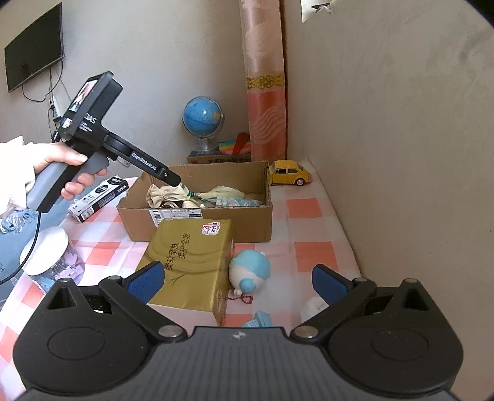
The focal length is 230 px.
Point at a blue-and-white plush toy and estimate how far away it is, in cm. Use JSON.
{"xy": [249, 271], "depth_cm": 24.0}
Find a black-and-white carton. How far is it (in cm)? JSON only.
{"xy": [99, 199], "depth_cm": 44.3}
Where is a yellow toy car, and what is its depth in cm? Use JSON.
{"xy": [289, 176], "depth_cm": 44.6}
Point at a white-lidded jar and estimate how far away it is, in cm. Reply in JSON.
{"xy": [49, 256], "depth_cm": 23.7}
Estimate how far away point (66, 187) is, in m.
0.22
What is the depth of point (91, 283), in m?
0.28
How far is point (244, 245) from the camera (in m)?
0.33
